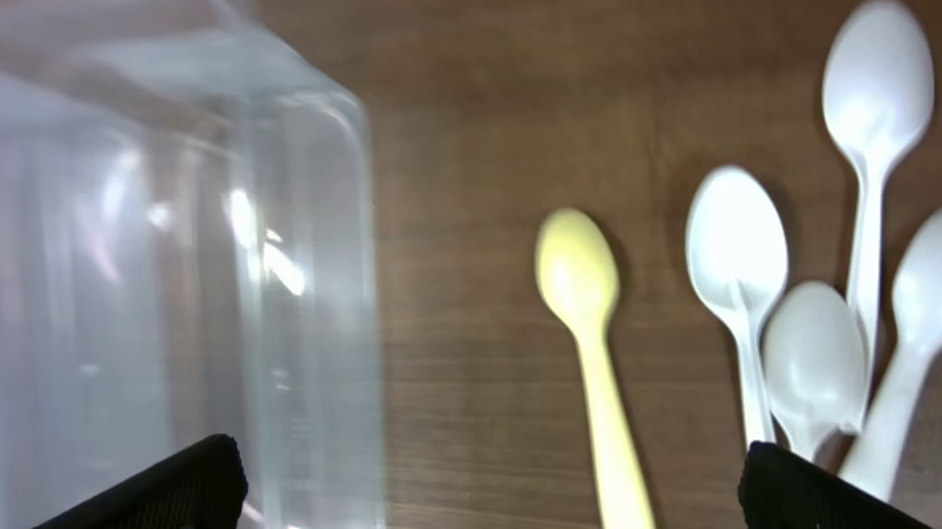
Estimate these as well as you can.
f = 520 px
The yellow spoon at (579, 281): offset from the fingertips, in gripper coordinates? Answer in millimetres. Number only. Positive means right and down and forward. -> (38, 25, 132)
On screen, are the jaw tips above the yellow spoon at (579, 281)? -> no
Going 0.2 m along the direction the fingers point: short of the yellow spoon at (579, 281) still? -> no
